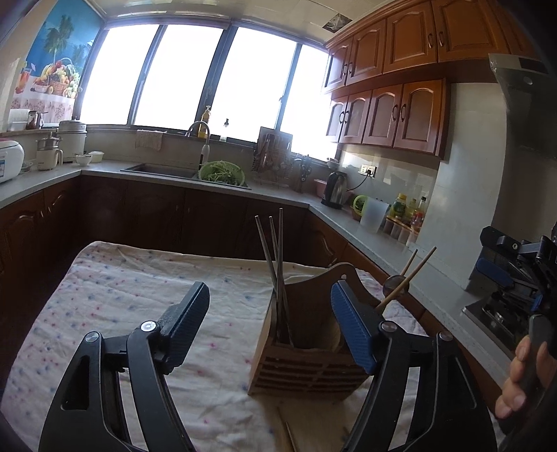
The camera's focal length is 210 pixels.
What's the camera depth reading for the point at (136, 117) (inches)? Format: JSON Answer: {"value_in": 57.4}
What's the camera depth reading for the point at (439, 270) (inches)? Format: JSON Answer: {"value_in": 26.6}
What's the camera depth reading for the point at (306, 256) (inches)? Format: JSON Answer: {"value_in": 46.8}
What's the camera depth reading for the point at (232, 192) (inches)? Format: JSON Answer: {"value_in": 45.0}
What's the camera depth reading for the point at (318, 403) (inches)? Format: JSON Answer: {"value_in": 8.4}
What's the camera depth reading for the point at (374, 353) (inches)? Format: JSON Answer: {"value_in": 2.4}
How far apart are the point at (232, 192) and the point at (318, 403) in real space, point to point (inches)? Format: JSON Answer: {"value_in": 41.6}
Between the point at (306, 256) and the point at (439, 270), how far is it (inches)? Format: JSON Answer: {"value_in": 28.2}
